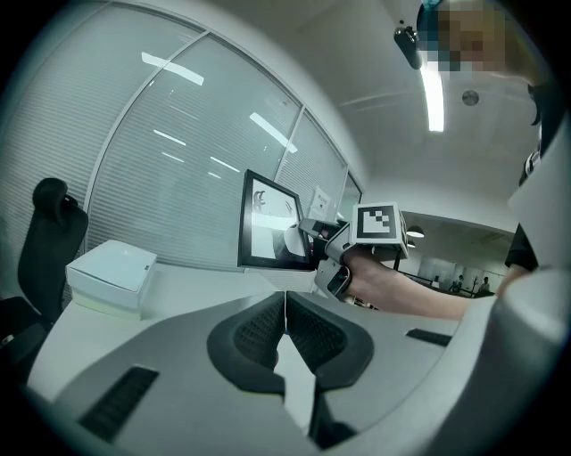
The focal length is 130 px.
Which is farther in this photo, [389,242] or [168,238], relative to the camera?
[168,238]

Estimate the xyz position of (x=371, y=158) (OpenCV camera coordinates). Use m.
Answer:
(1.999, -1.592, 2.644)

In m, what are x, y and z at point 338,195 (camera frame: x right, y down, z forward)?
(0.773, -0.463, 1.877)

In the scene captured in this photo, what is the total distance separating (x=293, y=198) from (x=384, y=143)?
3.25 metres

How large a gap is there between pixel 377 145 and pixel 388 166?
1.795 ft

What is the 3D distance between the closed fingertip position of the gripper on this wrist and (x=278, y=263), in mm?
113

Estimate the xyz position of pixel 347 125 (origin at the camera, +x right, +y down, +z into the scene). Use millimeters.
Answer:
(1002, -1662, 1774)

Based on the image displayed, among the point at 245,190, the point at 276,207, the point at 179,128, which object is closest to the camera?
the point at 245,190

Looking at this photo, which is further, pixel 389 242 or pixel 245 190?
pixel 245 190

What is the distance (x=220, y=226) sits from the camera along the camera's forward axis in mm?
869

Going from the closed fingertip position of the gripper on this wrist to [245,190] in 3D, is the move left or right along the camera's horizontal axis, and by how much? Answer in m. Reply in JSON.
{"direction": "left", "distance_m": 0.083}

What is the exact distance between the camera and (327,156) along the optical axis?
1556 millimetres

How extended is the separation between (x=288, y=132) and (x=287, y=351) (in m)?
1.50

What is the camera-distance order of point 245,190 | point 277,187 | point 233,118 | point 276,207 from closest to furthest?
point 245,190 < point 276,207 < point 277,187 < point 233,118

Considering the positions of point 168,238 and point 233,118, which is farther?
point 233,118

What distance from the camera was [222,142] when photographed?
758 millimetres

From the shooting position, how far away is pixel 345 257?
0.19 meters

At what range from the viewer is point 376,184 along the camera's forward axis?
2583 millimetres

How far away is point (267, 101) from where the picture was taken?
0.88m

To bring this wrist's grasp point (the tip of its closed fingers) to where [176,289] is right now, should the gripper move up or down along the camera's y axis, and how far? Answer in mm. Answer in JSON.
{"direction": "down", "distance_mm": 239}

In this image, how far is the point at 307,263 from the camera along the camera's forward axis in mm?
262

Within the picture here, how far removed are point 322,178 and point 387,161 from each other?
231.4 centimetres

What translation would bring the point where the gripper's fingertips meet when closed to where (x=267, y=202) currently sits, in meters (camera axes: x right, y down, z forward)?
(-0.046, -0.103, 0.159)

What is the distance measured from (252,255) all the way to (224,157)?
860 millimetres

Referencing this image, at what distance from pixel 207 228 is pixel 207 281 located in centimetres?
33.9

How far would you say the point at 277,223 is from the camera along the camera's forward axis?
0.857 ft

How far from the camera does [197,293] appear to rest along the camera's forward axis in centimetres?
54.0
